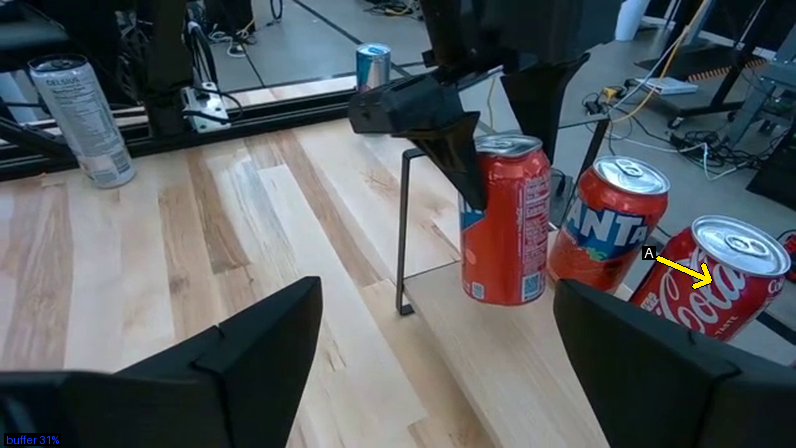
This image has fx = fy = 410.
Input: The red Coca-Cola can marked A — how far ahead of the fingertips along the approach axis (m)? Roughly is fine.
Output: 0.13
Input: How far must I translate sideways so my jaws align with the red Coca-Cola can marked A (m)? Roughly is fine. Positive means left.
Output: -0.19
